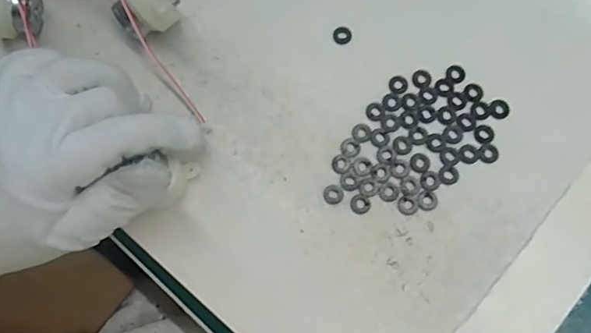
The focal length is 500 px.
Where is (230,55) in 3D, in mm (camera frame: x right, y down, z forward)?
(-38, -64, 290)

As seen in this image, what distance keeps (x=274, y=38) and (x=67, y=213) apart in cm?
14.6

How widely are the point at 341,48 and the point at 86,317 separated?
28.9cm

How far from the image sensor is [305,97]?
280 millimetres

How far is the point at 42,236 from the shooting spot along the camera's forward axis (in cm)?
24.0

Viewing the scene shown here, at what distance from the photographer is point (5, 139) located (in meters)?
0.24

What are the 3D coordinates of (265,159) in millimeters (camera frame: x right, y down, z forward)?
(-16, -4, 273)

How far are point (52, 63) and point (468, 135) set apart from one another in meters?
0.22

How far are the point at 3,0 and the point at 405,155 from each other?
0.24m

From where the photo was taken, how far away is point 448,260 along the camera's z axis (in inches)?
10.10

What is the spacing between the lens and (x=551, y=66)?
27.8cm

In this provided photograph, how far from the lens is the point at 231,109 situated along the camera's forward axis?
0.28 meters

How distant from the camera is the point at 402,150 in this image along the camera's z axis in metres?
0.27

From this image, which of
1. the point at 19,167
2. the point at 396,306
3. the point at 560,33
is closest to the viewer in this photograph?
the point at 19,167

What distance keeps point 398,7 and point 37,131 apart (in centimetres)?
20.5

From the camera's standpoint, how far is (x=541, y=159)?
10.47 inches

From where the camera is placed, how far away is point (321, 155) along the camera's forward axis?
10.75 inches

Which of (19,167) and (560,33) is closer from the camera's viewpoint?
(19,167)

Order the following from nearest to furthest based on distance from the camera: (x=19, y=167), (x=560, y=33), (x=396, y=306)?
(x=19, y=167) < (x=396, y=306) < (x=560, y=33)

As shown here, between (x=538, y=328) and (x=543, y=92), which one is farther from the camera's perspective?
(x=543, y=92)

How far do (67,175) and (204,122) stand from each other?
0.08 metres

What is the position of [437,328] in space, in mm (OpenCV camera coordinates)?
(71, 81, 249)
